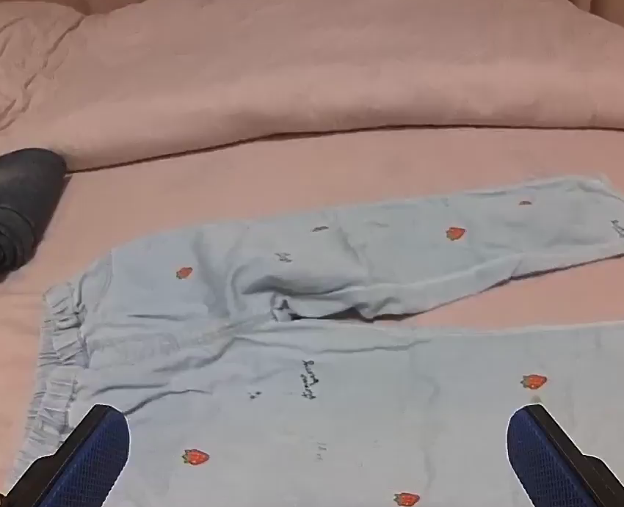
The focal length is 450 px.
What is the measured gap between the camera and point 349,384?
34.1 cm

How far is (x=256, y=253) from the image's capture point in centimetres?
39.9

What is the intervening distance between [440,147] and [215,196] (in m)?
0.303

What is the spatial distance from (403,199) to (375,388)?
228 mm

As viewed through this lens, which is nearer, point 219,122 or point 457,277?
point 457,277

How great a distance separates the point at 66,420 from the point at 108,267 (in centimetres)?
17.4

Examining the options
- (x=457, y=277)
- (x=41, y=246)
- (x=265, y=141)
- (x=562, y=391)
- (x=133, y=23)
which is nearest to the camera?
(x=562, y=391)

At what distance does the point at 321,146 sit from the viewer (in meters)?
0.609

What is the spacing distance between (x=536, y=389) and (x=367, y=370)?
139mm

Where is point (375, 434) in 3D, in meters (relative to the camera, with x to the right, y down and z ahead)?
(0.046, 0.131, 0.308)

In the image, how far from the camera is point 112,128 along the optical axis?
61.3cm

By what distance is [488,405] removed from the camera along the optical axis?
0.313 metres

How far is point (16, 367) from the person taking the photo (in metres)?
0.383

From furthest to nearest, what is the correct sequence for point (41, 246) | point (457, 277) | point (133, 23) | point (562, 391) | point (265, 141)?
point (133, 23)
point (265, 141)
point (41, 246)
point (457, 277)
point (562, 391)

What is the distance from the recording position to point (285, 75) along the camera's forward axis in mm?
615

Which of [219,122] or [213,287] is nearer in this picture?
[213,287]

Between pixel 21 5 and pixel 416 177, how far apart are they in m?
1.165

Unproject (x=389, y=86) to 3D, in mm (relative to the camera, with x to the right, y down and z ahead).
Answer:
(107, -233, 594)

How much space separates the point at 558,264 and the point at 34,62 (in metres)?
1.084

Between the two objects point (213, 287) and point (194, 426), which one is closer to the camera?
point (194, 426)

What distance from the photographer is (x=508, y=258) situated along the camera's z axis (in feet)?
1.333

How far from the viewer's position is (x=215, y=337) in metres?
0.379

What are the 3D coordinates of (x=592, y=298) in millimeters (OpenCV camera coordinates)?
(272, 42, 377)
